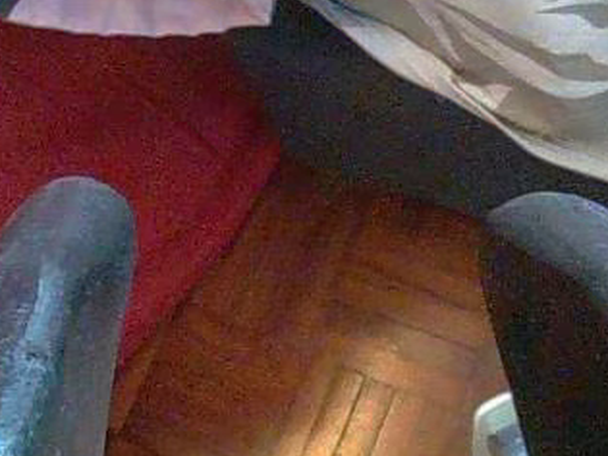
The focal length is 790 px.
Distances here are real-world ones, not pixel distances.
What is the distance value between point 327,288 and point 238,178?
120mm

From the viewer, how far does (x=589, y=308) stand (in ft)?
0.251

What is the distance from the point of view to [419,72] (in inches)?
16.66

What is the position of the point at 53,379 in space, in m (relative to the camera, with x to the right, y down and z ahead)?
(-0.021, 0.012, 0.063)

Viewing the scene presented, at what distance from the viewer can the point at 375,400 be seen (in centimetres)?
62.5

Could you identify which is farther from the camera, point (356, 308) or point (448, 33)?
point (356, 308)

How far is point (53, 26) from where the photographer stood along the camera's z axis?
36.7 centimetres

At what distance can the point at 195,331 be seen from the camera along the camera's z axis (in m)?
0.672

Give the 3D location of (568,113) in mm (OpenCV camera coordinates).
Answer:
(132, -58, 394)

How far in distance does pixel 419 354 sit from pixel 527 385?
0.544 metres

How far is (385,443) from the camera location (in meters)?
0.614

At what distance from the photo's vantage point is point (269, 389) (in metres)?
0.644

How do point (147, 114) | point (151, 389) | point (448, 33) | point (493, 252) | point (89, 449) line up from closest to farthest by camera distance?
1. point (89, 449)
2. point (493, 252)
3. point (448, 33)
4. point (147, 114)
5. point (151, 389)

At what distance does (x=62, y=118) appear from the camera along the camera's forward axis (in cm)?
48.7

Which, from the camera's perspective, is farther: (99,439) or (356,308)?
(356,308)

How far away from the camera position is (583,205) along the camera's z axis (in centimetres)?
9.3

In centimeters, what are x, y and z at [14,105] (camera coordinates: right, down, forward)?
(-17.4, -7.3, 44.9)

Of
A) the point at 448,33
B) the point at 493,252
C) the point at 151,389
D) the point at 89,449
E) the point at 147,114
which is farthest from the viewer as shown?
the point at 151,389

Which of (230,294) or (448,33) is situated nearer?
(448,33)

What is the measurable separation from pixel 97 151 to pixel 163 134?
71 mm

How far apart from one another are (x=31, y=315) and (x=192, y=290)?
2.040ft

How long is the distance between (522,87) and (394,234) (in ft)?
0.938

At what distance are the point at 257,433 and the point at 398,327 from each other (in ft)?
0.469
